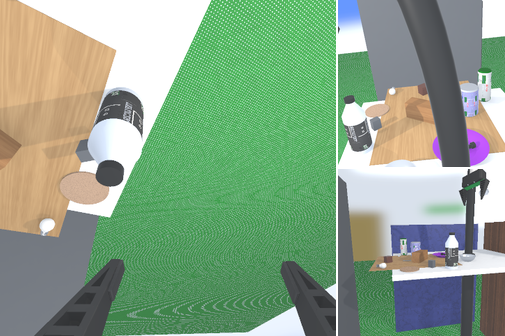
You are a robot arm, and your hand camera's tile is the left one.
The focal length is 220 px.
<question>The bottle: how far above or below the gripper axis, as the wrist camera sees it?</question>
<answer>19 millimetres up.</answer>
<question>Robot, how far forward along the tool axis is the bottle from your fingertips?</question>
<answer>About 175 millimetres.</answer>
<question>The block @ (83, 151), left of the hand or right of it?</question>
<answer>Left.</answer>
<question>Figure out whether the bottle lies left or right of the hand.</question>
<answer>Left.</answer>
